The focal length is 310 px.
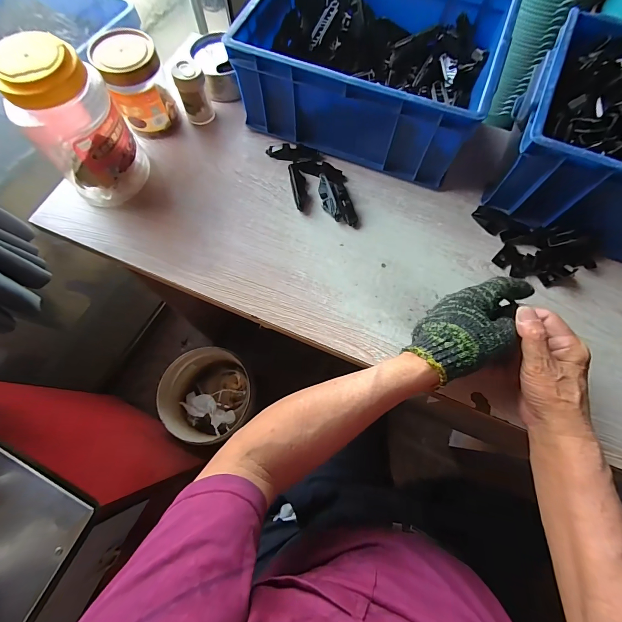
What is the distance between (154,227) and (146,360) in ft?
2.646

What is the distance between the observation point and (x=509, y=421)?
36.0 cm

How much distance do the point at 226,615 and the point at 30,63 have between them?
1.740 ft

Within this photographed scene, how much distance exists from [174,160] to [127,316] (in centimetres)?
100.8

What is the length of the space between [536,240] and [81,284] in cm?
134.9

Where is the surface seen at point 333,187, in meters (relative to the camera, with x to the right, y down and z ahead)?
(0.033, -0.182, 0.458)

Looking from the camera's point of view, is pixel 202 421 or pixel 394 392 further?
pixel 202 421

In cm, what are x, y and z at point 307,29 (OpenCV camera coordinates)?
(-0.6, -42.9, 47.3)

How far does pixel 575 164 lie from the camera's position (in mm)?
354

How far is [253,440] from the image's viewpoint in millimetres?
310

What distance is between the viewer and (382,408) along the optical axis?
0.325m

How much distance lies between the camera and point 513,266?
43.1 cm

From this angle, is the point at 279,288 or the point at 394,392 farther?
the point at 279,288

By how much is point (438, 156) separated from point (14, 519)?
72.3 cm

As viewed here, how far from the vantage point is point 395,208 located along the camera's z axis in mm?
464

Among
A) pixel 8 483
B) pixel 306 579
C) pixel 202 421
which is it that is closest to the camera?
pixel 306 579

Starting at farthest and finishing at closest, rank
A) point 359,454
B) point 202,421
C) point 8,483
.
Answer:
point 202,421 > point 359,454 > point 8,483

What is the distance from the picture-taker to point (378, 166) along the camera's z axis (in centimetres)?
47.8

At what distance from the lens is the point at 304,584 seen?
26.3cm

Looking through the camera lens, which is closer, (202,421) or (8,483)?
(8,483)

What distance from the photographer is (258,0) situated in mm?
412

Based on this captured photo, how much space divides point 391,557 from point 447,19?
72.2 cm

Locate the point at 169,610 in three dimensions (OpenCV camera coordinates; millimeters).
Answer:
(-85, 181, 187)
